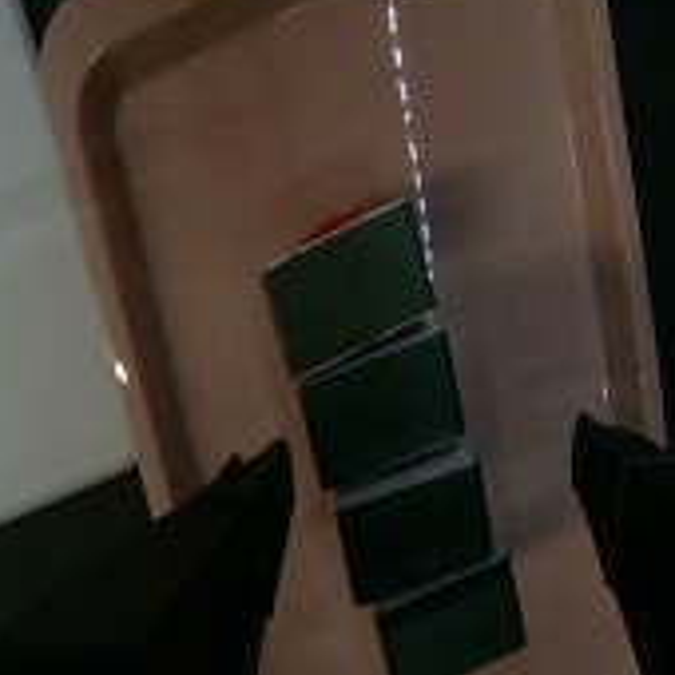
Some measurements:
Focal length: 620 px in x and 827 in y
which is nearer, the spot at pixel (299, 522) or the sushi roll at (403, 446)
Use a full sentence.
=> Between the spot at pixel (299, 522) and the sushi roll at (403, 446), the one closer to the camera is the sushi roll at (403, 446).
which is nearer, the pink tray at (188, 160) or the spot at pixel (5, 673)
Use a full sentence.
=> Between the pink tray at (188, 160) and the spot at pixel (5, 673), the one closer to the camera is the spot at pixel (5, 673).
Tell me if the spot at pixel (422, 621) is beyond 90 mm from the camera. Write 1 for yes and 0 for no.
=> 1
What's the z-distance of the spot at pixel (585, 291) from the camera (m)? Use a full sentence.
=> The spot at pixel (585, 291) sits 0.185 m from the camera.
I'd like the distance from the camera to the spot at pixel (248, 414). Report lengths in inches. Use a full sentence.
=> From the lens, the spot at pixel (248, 414) is about 7.3 in away.
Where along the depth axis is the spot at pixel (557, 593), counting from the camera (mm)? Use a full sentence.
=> From where the picture was taken, the spot at pixel (557, 593) is about 195 mm away.
